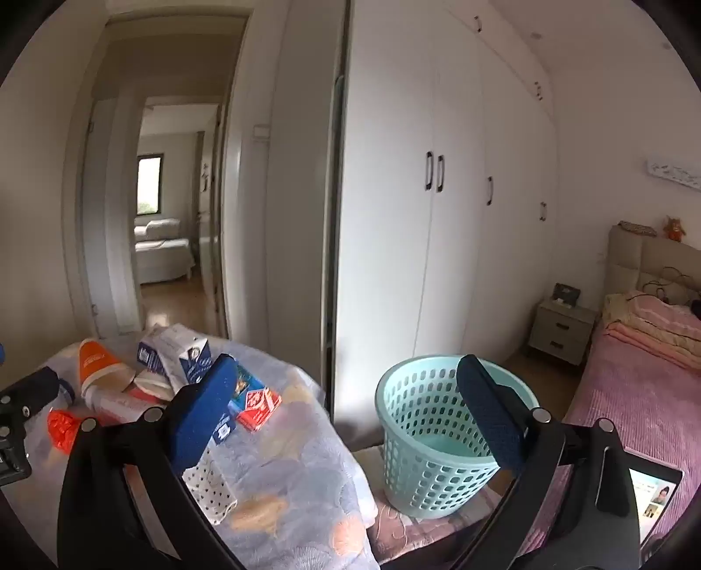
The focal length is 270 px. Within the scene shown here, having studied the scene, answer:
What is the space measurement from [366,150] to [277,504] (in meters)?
0.650

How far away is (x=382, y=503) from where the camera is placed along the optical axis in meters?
0.325

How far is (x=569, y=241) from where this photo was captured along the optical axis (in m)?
1.577

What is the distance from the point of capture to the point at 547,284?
1790 millimetres

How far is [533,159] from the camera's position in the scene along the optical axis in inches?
46.56

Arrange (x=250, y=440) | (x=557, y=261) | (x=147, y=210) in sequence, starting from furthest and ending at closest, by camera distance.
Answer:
1. (x=147, y=210)
2. (x=557, y=261)
3. (x=250, y=440)

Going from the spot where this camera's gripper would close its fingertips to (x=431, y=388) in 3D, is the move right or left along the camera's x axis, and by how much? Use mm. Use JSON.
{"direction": "right", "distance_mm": 140}

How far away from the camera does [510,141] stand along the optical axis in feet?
3.198

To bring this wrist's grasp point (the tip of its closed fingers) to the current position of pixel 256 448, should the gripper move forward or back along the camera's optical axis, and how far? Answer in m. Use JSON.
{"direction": "forward", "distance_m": 0.103}

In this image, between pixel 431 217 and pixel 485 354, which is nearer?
pixel 431 217

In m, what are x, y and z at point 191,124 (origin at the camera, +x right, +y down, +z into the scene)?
(-2.661, -2.698, 3.363)

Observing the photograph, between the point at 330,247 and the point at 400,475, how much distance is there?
480 millimetres

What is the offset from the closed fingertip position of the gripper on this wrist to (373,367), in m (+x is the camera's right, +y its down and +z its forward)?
(0.069, 0.210, 0.659)

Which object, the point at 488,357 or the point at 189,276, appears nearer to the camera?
the point at 488,357

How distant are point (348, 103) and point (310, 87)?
180 mm

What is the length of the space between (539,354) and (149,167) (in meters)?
5.944

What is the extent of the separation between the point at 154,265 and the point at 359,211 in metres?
3.496

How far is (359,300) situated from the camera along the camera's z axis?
2.233 ft

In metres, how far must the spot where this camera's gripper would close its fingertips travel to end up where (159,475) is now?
0.101

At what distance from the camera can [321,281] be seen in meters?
0.627

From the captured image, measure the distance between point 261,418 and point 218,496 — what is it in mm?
111

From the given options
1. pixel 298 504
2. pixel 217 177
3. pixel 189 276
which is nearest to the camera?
pixel 298 504

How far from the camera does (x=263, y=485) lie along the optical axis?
19.1 cm

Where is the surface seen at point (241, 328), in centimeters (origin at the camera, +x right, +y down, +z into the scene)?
(-48.4, 19.1, 112.4)

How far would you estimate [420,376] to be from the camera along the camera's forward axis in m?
0.421

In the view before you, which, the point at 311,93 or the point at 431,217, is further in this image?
the point at 431,217

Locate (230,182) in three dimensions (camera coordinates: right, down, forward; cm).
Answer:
(-47.0, -40.3, 93.7)
